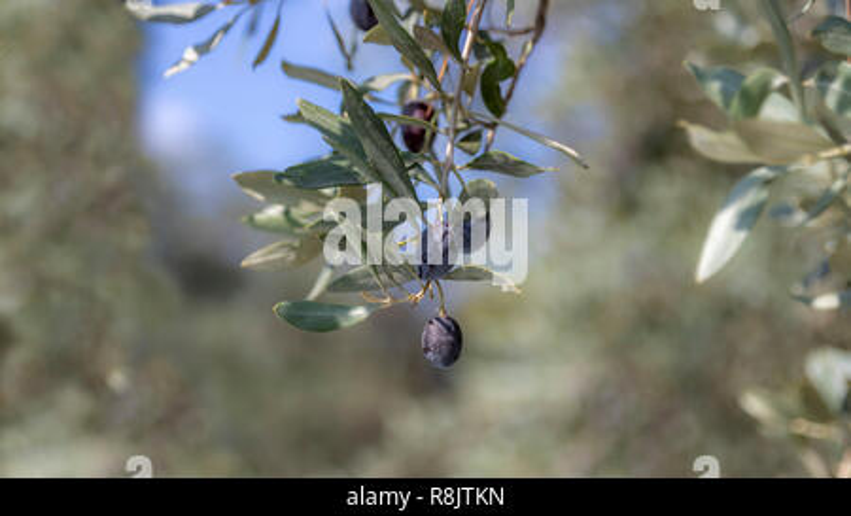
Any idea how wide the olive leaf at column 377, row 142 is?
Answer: 1.0 cm.
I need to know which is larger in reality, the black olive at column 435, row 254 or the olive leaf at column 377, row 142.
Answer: The olive leaf.
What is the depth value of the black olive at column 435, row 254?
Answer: 41.9 cm.
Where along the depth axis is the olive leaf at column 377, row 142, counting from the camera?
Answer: 40.3 cm.
